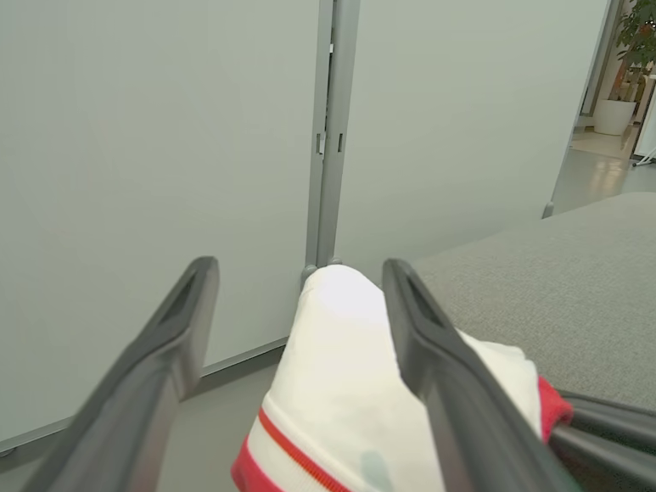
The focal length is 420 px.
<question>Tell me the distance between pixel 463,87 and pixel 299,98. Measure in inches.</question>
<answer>17.7 inches</answer>
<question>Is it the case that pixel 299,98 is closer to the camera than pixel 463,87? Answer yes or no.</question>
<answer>yes</answer>
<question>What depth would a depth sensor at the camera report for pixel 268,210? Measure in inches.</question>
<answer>29.1 inches</answer>
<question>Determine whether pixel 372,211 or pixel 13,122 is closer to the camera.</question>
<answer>pixel 13,122</answer>
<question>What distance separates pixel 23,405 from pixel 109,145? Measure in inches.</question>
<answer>16.2 inches</answer>
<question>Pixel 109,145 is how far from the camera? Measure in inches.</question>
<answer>20.8 inches</answer>
